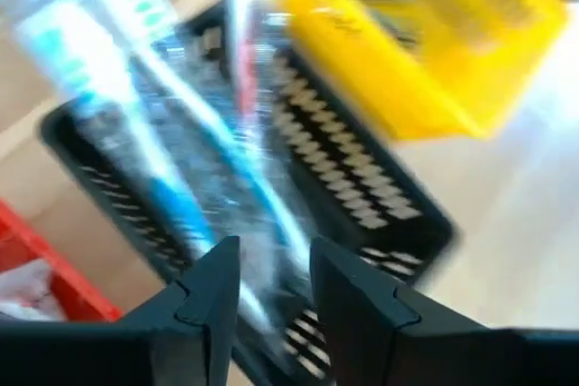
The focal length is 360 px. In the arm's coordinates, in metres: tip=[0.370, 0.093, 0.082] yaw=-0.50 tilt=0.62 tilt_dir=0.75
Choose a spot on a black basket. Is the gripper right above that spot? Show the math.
Black basket: pixel (374, 213)
Spot straight below the gripper: (223, 262)
Gap right in the image ~ 0.077 m
Gap up in the image ~ 0.026 m
Image right, in the arm's axes = (cos(yaw), sin(yaw)) = (cos(-0.50), sin(-0.50)) = (0.878, -0.479)
Image up, in the arm's axes = (-sin(yaw), cos(yaw)) = (0.479, 0.878)
Move = gap right * image right + gap up * image up = 0.077 * (0.878, -0.479) + 0.026 * (0.479, 0.878) = (0.080, -0.014) m
New position = tip + move = (0.370, 0.093) + (0.080, -0.014) = (0.450, 0.079) m
Length of the move = sqrt(0.080**2 + (-0.014)**2) = 0.081 m
Lined up (within 0.02 m)? 0.081 >= 0.02, so no
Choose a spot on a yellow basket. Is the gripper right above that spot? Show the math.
Yellow basket: pixel (409, 90)
Spot straight below the gripper: (223, 262)
Gap right in the image ~ 0.088 m
Gap up in the image ~ 0.087 m
Image right, in the arm's axes = (cos(yaw), sin(yaw)) = (cos(-0.50), sin(-0.50)) = (0.878, -0.479)
Image up, in the arm's axes = (-sin(yaw), cos(yaw)) = (0.479, 0.878)
Move = gap right * image right + gap up * image up = 0.088 * (0.878, -0.479) + 0.087 * (0.479, 0.878) = (0.119, 0.034) m
New position = tip + move = (0.370, 0.093) + (0.119, 0.034) = (0.489, 0.127) m
Length of the move = sqrt(0.119**2 + 0.034**2) = 0.124 m
Lined up (within 0.02 m)? 0.124 >= 0.02, so no
